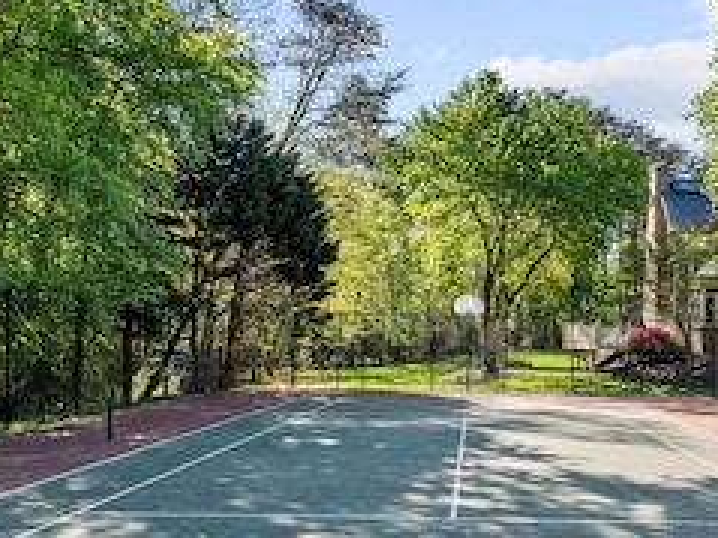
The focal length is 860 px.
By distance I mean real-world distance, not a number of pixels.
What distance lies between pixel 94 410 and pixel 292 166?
32.5 feet

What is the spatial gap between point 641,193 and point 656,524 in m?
27.5

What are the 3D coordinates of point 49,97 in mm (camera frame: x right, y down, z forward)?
(-5559, -3113, 17261)

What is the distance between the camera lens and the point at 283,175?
91.4ft

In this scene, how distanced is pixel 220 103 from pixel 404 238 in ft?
74.9

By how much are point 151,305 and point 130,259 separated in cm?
675

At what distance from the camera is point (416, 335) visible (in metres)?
43.4

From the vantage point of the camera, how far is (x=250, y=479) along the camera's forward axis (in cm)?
1183

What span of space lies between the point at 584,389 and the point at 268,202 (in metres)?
12.4

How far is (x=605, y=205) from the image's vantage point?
31639 mm

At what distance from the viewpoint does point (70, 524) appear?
922cm

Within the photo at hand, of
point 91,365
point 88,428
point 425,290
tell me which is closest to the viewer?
point 88,428

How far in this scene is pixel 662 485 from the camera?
37.1 ft

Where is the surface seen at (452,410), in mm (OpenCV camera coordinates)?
(2541, 3742, 22325)

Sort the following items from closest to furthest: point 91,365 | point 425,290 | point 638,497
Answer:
point 638,497, point 91,365, point 425,290

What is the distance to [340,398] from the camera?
25.7m

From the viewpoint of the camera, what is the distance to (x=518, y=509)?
9.74m

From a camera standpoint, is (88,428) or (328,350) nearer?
(88,428)

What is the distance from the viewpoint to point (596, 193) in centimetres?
3157

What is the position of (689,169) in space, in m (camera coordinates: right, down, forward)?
(25.78, -7.65, 64.12)

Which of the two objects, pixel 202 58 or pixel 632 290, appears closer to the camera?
pixel 202 58

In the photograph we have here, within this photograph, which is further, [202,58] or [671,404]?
[671,404]

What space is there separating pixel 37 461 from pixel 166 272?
9.81m
